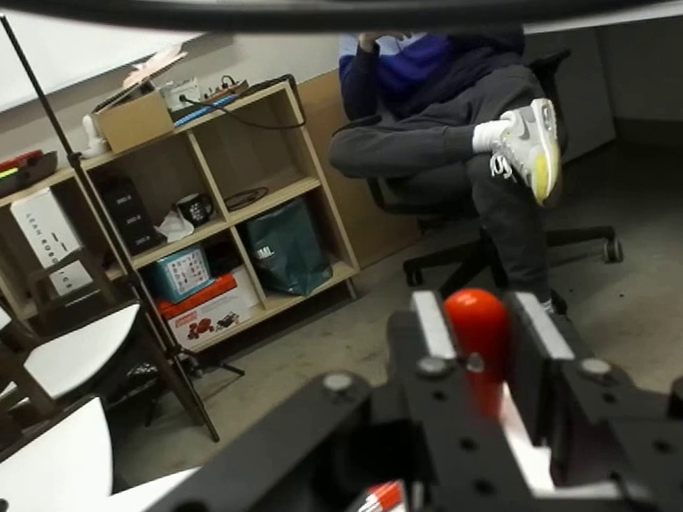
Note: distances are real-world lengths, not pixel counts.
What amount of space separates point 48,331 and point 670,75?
2351 millimetres

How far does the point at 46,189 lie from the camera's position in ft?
5.955

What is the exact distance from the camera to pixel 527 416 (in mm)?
140

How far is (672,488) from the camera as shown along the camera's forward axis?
89 mm

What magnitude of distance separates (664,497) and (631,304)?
6.229ft

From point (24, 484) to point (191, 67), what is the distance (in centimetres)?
145.4

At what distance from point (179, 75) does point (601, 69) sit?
1757mm

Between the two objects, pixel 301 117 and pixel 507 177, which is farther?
pixel 301 117

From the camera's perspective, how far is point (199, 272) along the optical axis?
2113 mm

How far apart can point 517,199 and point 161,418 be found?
4.363 ft

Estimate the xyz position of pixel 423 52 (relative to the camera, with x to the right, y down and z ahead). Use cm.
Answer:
(23.6, -58.7, 188.6)

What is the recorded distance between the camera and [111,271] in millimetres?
2007

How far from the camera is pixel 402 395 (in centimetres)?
12.2

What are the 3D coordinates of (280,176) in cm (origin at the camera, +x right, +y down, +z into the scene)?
(-21.4, -27.7, 229.0)

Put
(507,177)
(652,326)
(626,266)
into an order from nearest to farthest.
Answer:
1. (507,177)
2. (652,326)
3. (626,266)

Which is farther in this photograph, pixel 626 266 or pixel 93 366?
pixel 626 266

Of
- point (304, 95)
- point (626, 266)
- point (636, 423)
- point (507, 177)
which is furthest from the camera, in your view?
point (304, 95)

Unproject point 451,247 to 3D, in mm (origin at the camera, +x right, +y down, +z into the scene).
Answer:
(372, -30, 2194)

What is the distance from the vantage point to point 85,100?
6.849 ft

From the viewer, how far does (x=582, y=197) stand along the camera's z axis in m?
2.574

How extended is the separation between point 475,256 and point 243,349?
0.871 meters

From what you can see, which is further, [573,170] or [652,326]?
[573,170]

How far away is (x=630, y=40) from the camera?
8.446 ft
